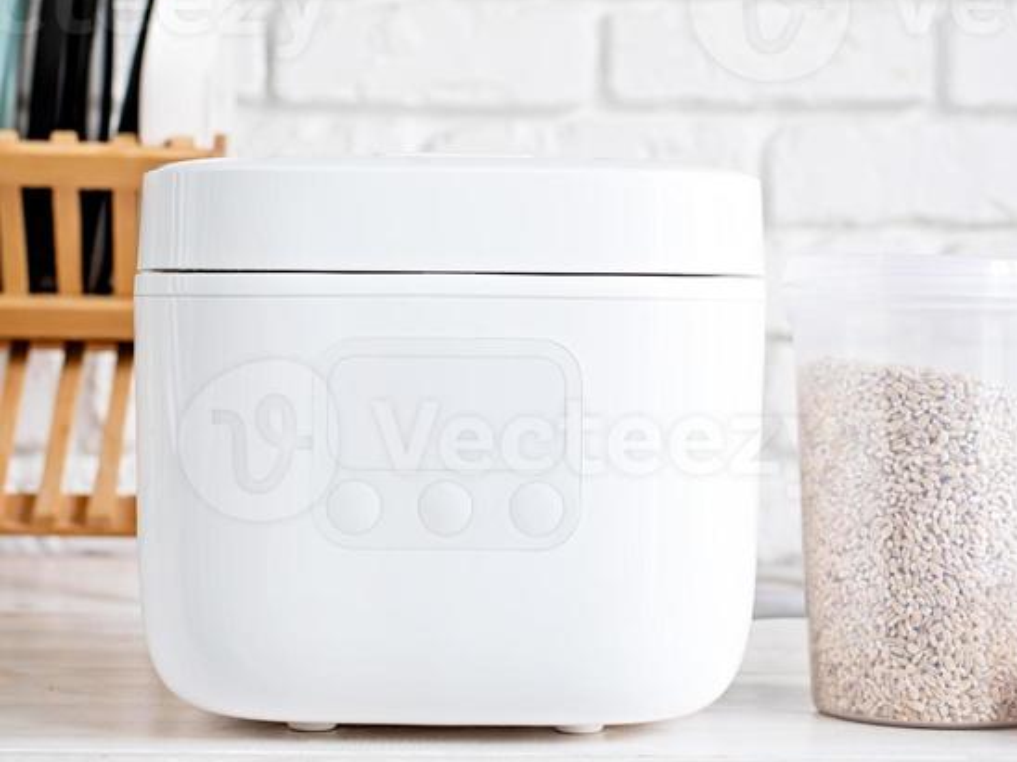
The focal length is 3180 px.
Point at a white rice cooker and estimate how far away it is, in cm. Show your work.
Position in the image: (450, 436)
Edges: (138, 436), (756, 442)
Span in pixels = √((756 - 138)² + (442 - 436)²) = 618 px
True span ≈ 24.9 cm
Depth = focal length × true span / span in pixels = 3180 × 24.9 / 618 = 128.1 cm
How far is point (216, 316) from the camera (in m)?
1.29
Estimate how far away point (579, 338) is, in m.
1.28
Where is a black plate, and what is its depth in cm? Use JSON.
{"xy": [73, 102], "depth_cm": 161.4}
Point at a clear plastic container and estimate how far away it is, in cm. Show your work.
Position in the image: (934, 481)
Edges: (934, 725), (938, 258)
Span in pixels = √((938 - 934)² + (725 - 258)²) = 467 px
True span ≈ 19.8 cm
Depth = focal length × true span / span in pixels = 3180 × 19.8 / 467 = 134.8 cm
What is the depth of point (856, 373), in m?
1.36
